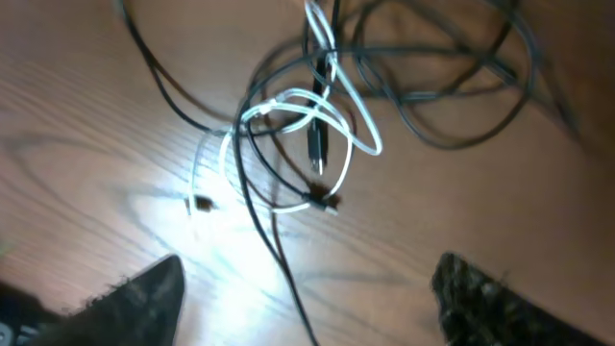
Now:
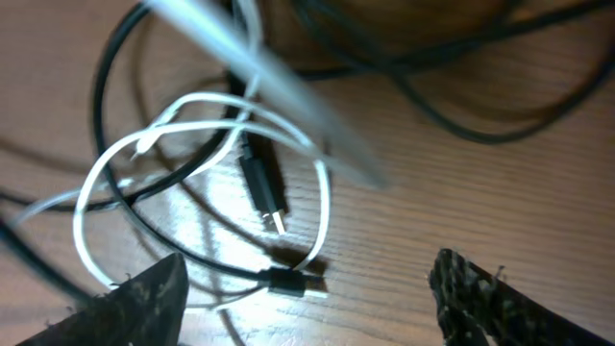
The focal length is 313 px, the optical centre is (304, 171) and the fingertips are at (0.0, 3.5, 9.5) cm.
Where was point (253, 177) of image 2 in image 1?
[313, 139]
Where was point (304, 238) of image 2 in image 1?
[330, 182]
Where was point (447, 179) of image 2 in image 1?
[414, 165]
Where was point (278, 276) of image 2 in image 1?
[312, 198]
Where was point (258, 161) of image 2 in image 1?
[319, 132]
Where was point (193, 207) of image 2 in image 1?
[275, 149]
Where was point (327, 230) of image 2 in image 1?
[343, 179]
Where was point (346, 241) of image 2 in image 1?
[352, 189]
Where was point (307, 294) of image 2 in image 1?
[327, 211]
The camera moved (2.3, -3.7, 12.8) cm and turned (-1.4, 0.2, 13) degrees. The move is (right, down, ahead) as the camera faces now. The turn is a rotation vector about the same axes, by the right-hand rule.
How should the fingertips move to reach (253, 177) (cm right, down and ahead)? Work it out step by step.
Same point in image 1: (313, 139)
Lens distortion: small
Corrected for the turn = (313, 139) rotated by (1.4, -0.2, -13) degrees = (304, 130)
Shift in x = 304 - 253 = 51 px
Pixels from centre = 304 - 304 = 0 px
Depth = (focal length · move right - pixels from centre · move ahead) / shift = (313 · 2.3 - 0 · 12.8) / 51 = (719.9 - 0) / 51 = 719.9 / 51 = 14.1 cm
Right of the camera = (x - centre x) · depth / focal length = (253 - 304) · 14.1 / 313 = -2.3 cm
Down from the camera = (y - centre y) · depth / focal length = (177 - 171) · 14.1 / 313 = 0.3 cm
Offset = (right, down, depth) - fingertips = (-2.3, 0.3, 14.1) - (0.0, 3.5, 9.5) = (-2.3, -3.2, 4.6) cm
Would the fingertips close on that exact spot? no
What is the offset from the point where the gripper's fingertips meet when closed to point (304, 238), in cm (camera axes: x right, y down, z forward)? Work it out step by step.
Same point in image 1: (330, 182)
Lens distortion: small
Corrected for the turn = (330, 182) rotated by (1.4, -0.2, -13) degrees = (330, 168)
Shift in y = 168 - 238 = -70 px
Pixels from centre = 168 - 171 = -3 px
Depth = (focal length · move down - pixels from centre · move ahead) / shift = (313 · (-3.7) - (-3) · 12.8) / (-70) = (-1158.1 - (-38.4)) / (-70) = -1119.7 / (-70) = 16.0 cm
Right of the camera = (x - centre x) · depth / focal length = (304 - 304) · 16.0 / 313 = 0.0 cm
Down from the camera = (y - centre y) · depth / focal length = (238 - 171) · 16.0 / 313 = 3.4 cm
Offset = (right, down, depth) - fingertips = (0.0, 3.4, 16.0) - (0.0, 3.5, 9.5) = (0.0, -0.1, 6.5) cm
Would the fingertips close on that exact spot? no
